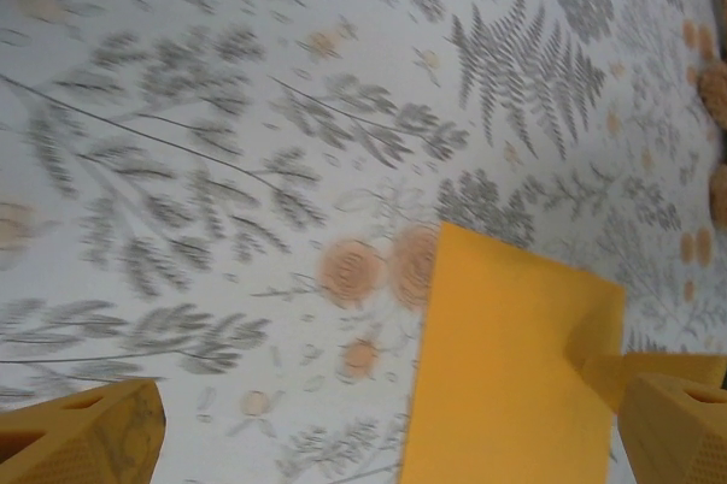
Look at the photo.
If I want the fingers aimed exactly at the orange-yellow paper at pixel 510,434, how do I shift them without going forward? 2.8 inches right, then 5.9 inches down.
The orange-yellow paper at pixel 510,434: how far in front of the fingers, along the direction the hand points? 4.8 inches.
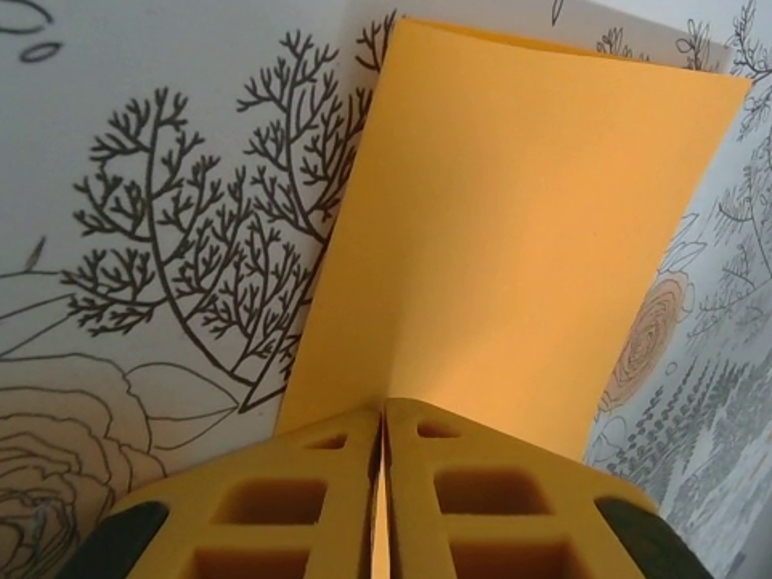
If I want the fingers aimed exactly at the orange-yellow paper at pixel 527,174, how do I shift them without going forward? 0.8 inches right, then 1.4 inches up.
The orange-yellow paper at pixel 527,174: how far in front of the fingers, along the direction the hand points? 0.6 inches.
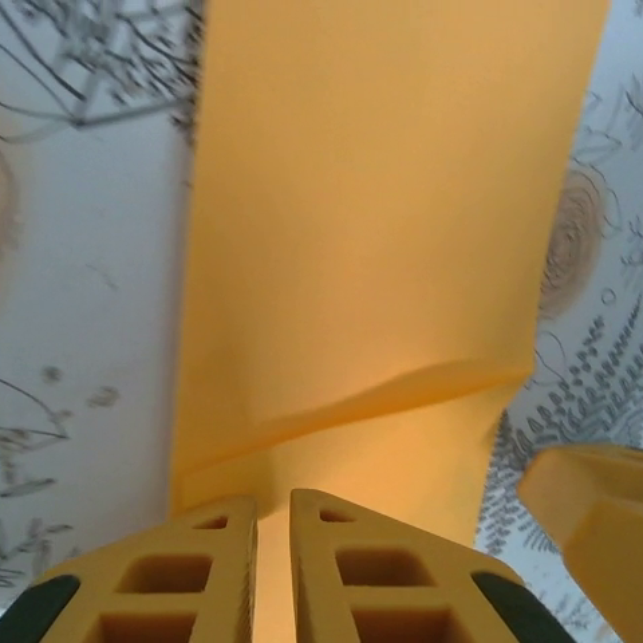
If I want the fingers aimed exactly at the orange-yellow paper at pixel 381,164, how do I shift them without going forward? 0.8 inches right, then 2.2 inches up.
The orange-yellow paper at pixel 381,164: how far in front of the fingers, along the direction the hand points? 1.2 inches.
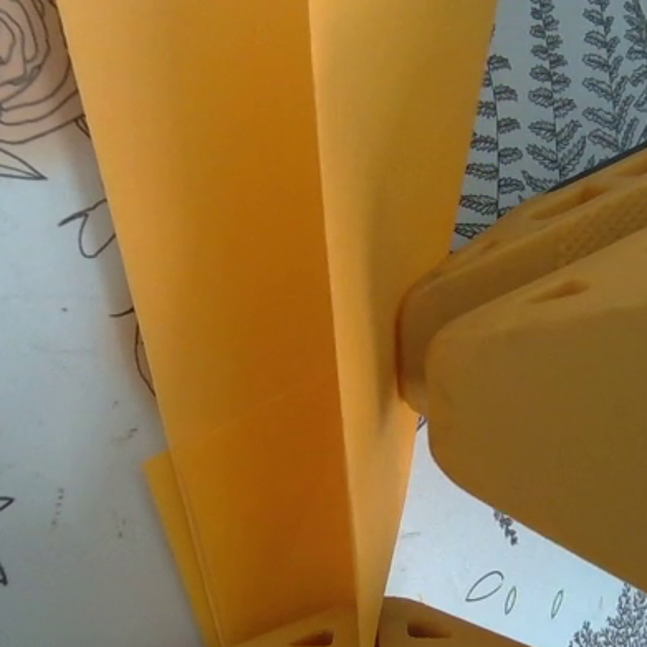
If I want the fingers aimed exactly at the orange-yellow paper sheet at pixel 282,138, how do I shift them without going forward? 0.4 inches left, then 2.6 inches up.
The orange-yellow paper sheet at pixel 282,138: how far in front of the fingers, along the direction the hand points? 0.4 inches.
